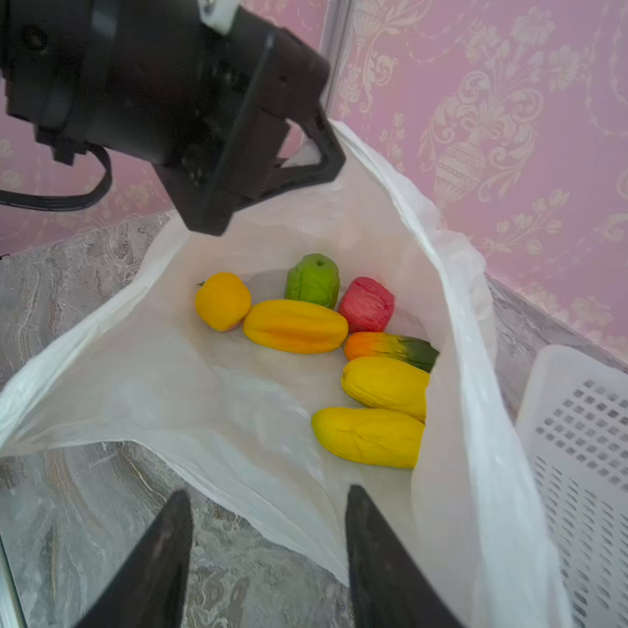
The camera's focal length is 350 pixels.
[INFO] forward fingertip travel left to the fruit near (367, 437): 0.18 meters.
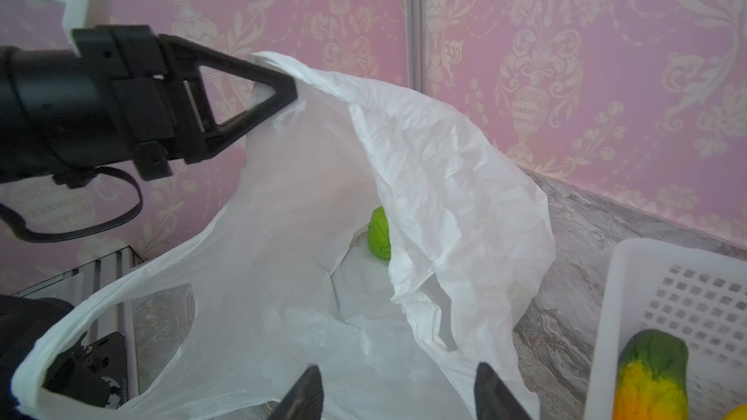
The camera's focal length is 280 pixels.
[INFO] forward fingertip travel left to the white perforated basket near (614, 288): 0.13 meters.
